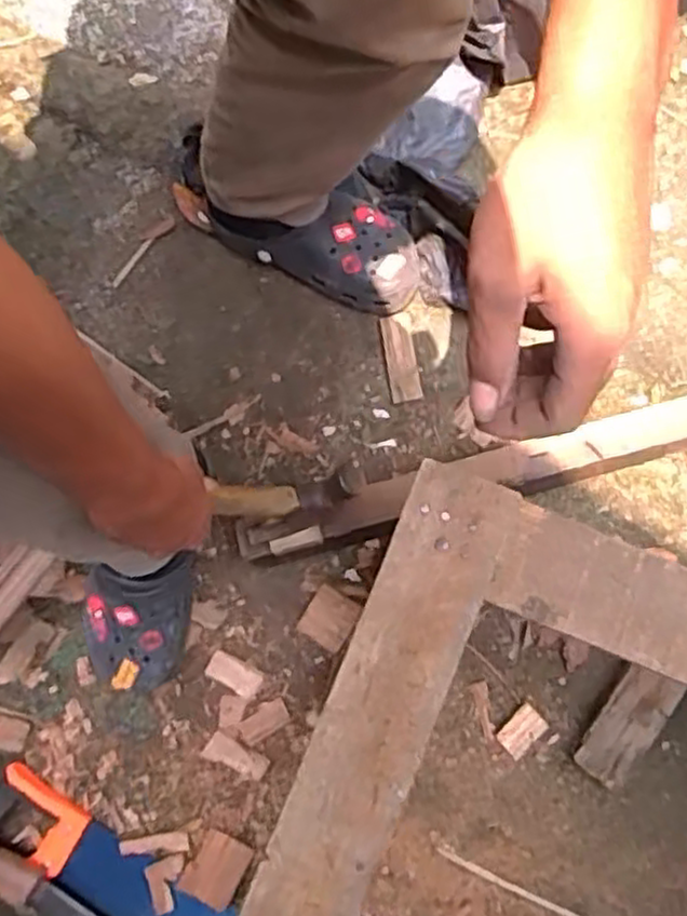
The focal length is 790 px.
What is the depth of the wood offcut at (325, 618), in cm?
83.4
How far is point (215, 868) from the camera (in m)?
0.776
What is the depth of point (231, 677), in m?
0.821
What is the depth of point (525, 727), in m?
0.810
